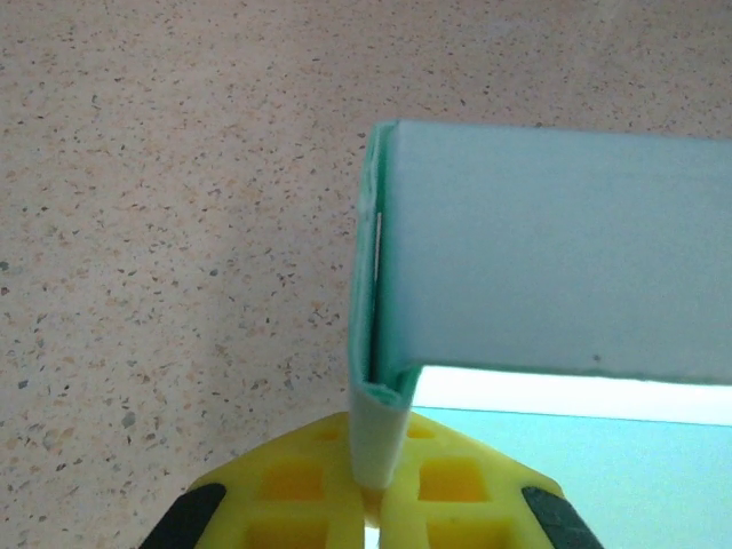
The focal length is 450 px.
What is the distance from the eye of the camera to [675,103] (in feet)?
0.97

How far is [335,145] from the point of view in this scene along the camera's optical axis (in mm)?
232

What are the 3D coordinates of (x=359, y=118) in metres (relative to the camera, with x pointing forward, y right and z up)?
(0.246, -0.003, 0.086)

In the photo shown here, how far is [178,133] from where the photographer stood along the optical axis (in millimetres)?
223

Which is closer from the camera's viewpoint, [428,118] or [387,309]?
[387,309]

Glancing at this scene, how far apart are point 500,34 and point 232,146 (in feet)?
0.70

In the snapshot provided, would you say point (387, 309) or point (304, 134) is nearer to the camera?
point (387, 309)

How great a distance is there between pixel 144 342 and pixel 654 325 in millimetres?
165

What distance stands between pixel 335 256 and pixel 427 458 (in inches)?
5.20

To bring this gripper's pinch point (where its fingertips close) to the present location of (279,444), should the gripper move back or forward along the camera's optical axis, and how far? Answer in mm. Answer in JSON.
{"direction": "back", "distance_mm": 18}

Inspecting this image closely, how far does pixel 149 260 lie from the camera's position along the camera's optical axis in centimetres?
18.3

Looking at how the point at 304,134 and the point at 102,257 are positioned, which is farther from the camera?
the point at 304,134

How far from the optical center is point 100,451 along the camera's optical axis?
144mm

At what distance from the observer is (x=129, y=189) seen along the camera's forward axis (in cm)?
20.0

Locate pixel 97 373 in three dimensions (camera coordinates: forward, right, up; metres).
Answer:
(0.156, -0.095, -0.035)

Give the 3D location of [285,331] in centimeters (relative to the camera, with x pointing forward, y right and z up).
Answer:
(17.4, -3.1, -2.2)

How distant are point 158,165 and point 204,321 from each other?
8.7 cm

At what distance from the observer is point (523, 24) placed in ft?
1.07

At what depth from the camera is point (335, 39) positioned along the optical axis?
28.4cm

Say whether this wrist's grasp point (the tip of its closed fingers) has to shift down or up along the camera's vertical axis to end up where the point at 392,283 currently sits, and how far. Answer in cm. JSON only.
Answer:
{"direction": "up", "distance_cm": 3.3}

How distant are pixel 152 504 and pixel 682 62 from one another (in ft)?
1.39

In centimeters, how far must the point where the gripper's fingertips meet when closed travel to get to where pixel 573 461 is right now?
7.3

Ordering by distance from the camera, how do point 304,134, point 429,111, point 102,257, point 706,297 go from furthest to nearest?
point 429,111 > point 304,134 > point 102,257 > point 706,297

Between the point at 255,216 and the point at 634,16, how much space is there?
1.176 feet

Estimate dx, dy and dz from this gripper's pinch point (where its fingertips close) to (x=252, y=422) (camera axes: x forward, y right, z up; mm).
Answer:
(62, -41, -18)

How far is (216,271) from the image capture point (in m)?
0.18

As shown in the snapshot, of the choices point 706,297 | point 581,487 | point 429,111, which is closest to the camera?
point 706,297
